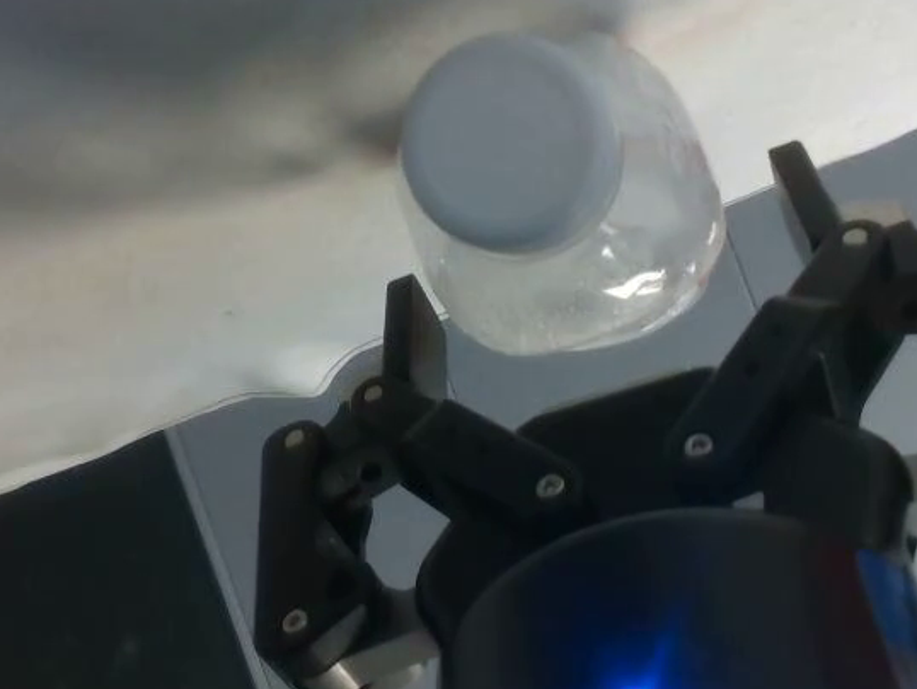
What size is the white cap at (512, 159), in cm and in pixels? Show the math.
Physical size ≈ 3.2 cm
Opposite edges: (471, 41), (543, 248)
Apparent size = sqrt((543 - 471)^2 + (248 - 41)^2) = 219 px
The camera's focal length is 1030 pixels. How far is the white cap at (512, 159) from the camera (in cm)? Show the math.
Depth = focal length * physical size / apparent size = 1030 * 3.2 / 219 = 15.1 cm
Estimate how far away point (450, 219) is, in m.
0.156
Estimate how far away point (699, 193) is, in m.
0.202
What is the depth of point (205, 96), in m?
0.178
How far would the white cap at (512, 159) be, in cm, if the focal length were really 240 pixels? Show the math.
Depth = focal length * physical size / apparent size = 240 * 3.2 / 219 = 3.5 cm
